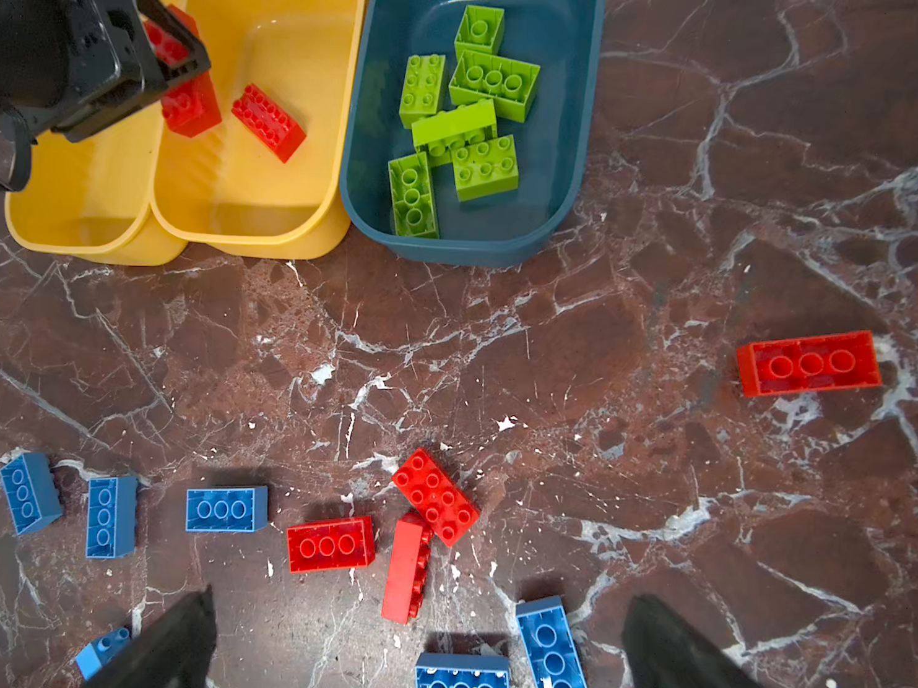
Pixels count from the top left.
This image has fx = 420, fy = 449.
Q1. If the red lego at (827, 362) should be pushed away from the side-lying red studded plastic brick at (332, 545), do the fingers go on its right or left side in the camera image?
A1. left

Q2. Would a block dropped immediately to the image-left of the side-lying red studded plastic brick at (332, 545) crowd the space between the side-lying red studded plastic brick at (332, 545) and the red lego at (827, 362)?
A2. no

